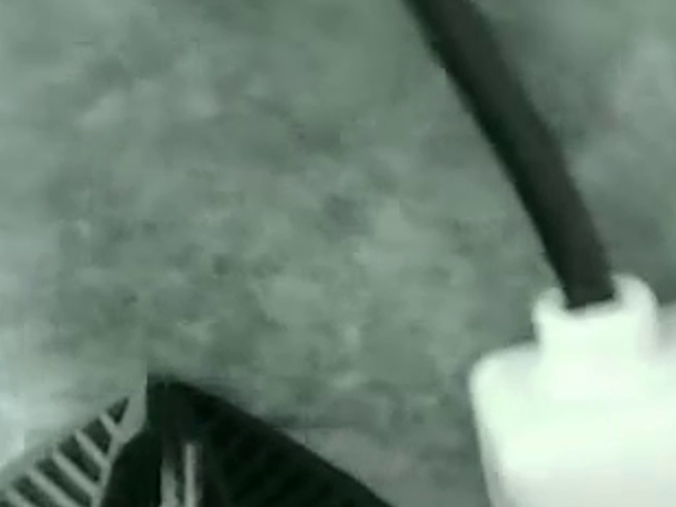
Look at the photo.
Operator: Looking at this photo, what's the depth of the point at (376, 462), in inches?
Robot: 5.4 in
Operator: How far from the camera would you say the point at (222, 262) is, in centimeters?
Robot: 11.8 cm
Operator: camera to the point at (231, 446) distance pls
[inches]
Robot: 4.4 in
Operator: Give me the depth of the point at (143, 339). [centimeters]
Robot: 12.3 cm
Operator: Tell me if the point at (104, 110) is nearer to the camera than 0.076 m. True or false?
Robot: False
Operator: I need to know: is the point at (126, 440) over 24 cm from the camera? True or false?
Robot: False
